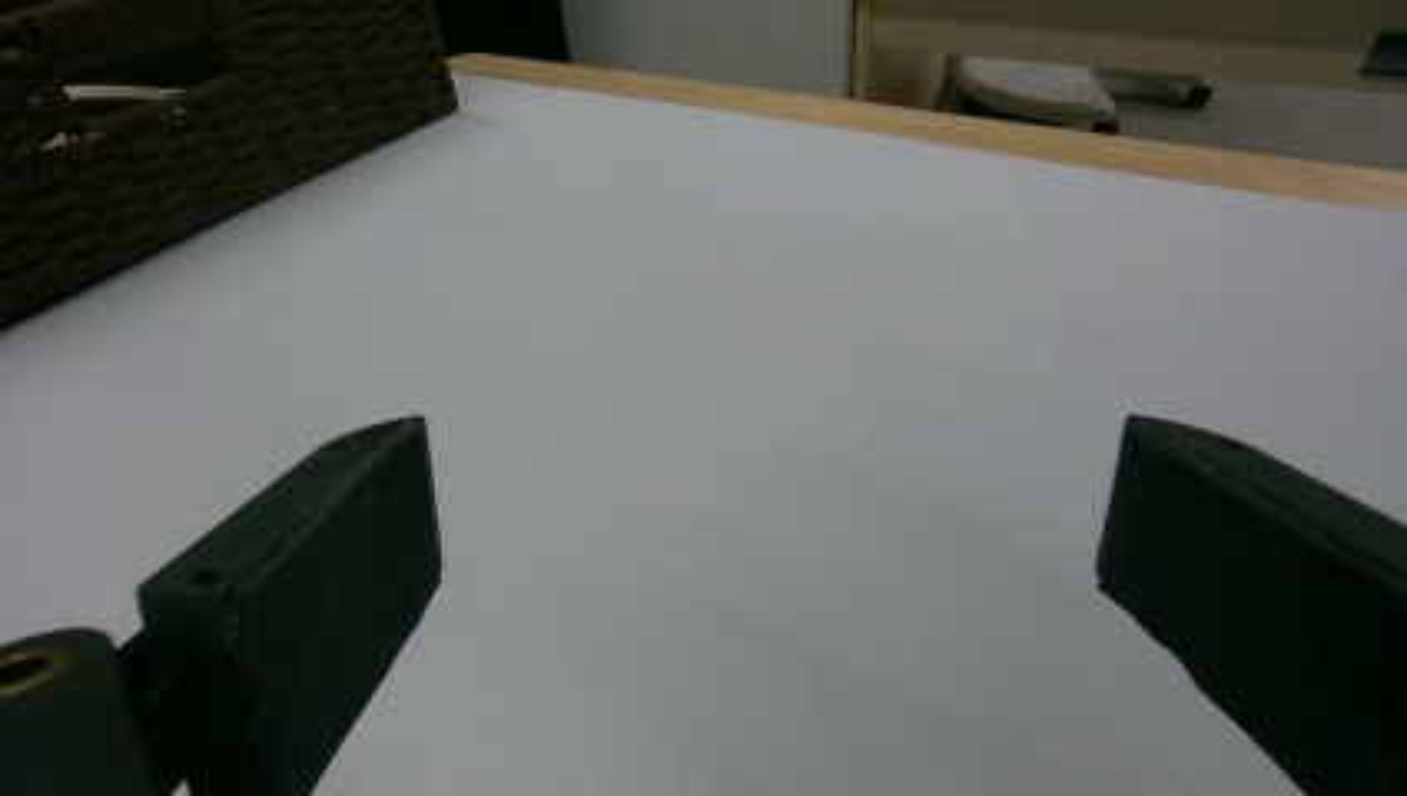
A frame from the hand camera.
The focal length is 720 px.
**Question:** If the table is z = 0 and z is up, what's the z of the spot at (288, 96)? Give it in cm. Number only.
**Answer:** 5.3

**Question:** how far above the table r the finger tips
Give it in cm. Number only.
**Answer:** 10.3

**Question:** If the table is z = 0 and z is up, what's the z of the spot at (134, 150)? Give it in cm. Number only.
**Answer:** 5.7

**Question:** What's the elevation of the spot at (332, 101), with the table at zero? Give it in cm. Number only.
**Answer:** 4.1

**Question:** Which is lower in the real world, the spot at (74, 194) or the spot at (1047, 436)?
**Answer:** spot at (1047, 436)

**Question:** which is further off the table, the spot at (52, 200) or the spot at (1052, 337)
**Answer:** spot at (52, 200)

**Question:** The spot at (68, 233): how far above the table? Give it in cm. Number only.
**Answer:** 3.3

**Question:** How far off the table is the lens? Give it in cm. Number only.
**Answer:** 18.4

